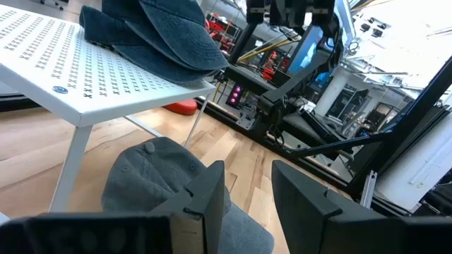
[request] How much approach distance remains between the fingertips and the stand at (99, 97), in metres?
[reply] 0.082
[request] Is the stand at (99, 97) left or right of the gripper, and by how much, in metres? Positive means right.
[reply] -0.113
